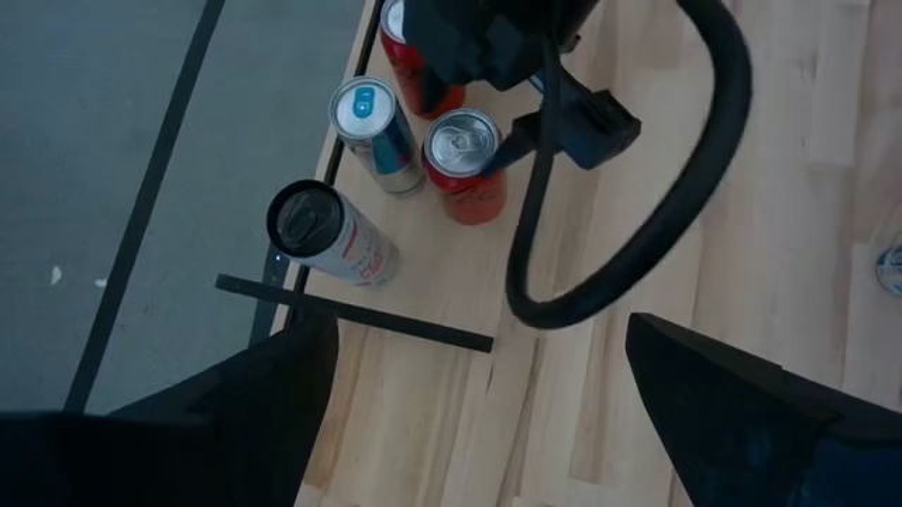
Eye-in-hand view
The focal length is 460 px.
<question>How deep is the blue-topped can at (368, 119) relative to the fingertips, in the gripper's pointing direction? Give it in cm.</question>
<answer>25.6 centimetres</answer>
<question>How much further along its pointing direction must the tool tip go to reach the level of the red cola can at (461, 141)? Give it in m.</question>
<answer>0.245 metres</answer>
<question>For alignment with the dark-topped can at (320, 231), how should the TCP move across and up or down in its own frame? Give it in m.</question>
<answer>0.099 metres left, then 0.031 metres down</answer>
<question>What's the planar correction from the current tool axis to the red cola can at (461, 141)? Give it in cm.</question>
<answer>0.6 centimetres left, then 2.2 centimetres up</answer>
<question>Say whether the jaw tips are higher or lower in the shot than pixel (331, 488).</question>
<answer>higher</answer>
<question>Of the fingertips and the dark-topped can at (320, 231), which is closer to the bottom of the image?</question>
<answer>the fingertips</answer>
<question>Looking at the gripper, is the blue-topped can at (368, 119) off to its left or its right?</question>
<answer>left</answer>
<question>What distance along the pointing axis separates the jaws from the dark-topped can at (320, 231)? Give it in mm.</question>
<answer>191 millimetres</answer>
